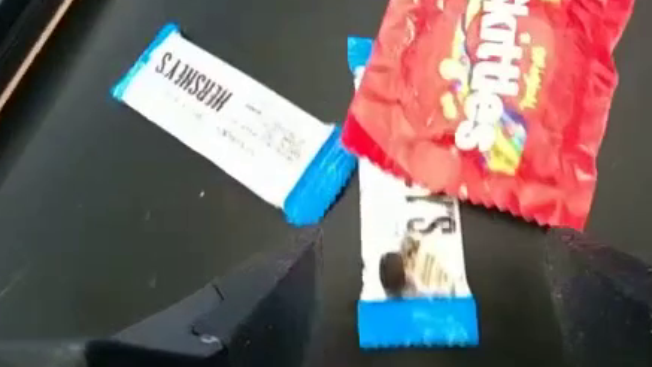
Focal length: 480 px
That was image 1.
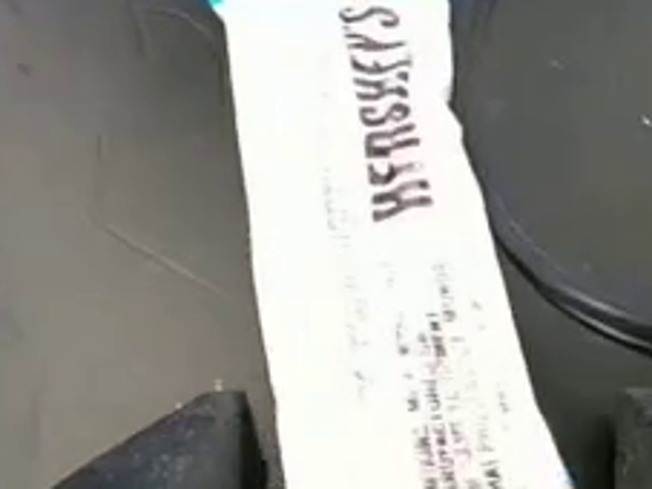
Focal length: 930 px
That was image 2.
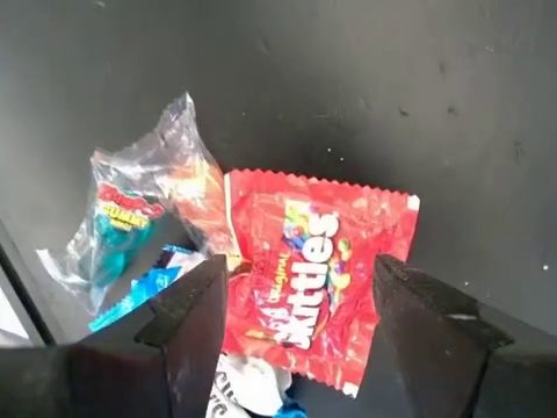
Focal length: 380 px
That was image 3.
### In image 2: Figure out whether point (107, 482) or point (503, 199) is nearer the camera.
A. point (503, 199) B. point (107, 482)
B.

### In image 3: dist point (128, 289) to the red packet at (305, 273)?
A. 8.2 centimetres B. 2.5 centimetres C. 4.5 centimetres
A.

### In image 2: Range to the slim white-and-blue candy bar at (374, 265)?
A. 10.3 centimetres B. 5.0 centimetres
A.

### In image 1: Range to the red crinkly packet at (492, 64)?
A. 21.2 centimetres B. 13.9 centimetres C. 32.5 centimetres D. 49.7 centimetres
B.

